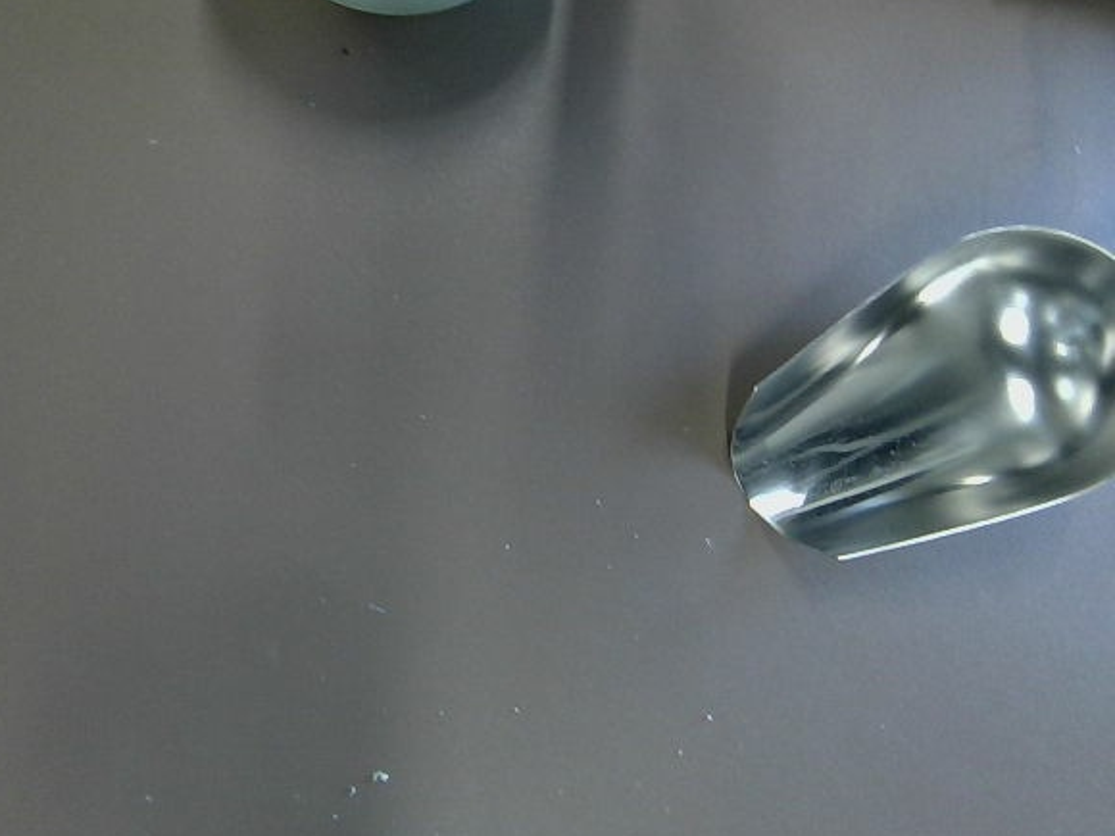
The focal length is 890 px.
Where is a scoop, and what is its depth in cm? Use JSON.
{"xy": [946, 412], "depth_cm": 31.9}
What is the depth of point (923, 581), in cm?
33.5
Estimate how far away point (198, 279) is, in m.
0.330
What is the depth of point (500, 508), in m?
0.327
